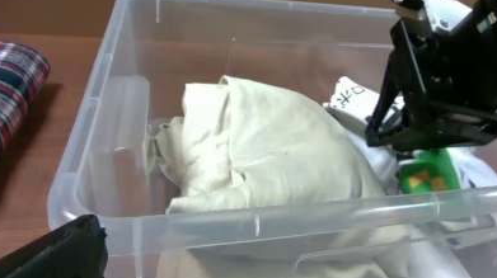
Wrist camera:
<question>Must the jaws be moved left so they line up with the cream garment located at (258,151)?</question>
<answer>Yes</answer>
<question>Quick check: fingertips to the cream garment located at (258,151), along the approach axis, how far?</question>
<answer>7 in</answer>
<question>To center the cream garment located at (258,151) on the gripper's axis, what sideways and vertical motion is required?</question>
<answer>Left by 1 in, then down by 4 in</answer>
